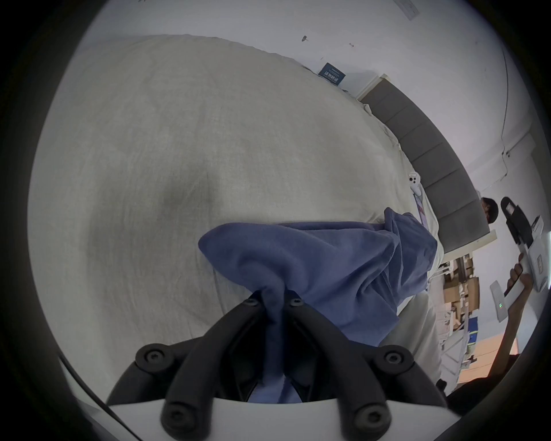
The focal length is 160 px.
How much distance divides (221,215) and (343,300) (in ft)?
0.468

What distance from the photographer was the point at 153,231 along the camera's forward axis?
3.84 inches

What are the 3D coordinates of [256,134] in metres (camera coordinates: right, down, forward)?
(-0.025, -0.109, 0.186)

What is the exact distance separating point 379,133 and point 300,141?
24.62 inches

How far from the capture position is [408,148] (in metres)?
0.617

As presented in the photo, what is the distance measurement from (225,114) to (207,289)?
0.198 meters

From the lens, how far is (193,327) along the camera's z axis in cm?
8.9

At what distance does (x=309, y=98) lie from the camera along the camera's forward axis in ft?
1.108

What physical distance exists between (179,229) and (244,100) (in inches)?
8.55

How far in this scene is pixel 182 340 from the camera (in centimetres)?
8.1

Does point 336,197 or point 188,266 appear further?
point 336,197

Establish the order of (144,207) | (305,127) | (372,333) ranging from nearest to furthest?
1. (144,207)
2. (372,333)
3. (305,127)

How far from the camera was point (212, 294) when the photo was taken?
0.344 ft

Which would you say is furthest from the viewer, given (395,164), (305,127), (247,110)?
(395,164)

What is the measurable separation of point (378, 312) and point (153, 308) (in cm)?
22.7

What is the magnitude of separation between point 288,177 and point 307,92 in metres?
0.367

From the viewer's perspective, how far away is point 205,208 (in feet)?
0.409

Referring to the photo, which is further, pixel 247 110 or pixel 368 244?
pixel 247 110

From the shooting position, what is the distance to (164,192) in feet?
0.364

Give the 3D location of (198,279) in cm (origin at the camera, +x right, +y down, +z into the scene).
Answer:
(-5.6, 4.2, 10.4)

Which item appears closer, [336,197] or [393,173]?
[336,197]

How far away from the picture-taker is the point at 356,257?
15.4 cm

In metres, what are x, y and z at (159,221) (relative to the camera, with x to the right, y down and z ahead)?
(-0.088, 0.000, 0.102)
